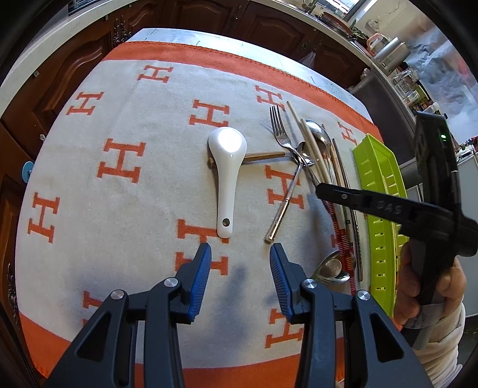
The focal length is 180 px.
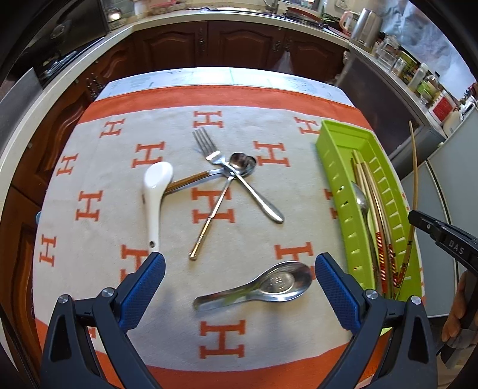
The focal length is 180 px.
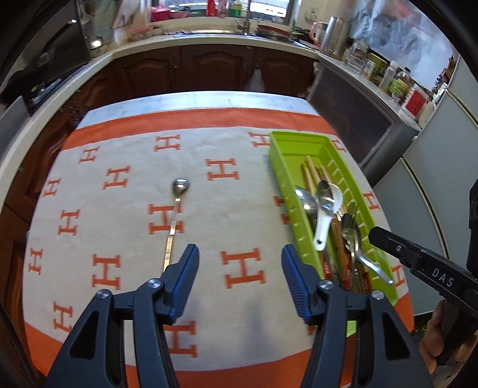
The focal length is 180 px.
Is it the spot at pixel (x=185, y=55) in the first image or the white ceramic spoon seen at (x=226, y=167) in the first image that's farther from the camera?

The spot at pixel (x=185, y=55) in the first image.

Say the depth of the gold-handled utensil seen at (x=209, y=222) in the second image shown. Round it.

Roughly 0.20 m.

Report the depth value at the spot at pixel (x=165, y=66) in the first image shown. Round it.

Roughly 0.20 m.

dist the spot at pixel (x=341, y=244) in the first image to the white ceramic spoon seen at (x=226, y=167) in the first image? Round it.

Roughly 0.16 m.

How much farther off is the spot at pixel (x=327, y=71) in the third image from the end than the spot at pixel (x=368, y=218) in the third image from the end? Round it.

Roughly 0.50 m.

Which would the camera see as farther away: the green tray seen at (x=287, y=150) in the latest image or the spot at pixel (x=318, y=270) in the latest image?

The green tray seen at (x=287, y=150) in the latest image.

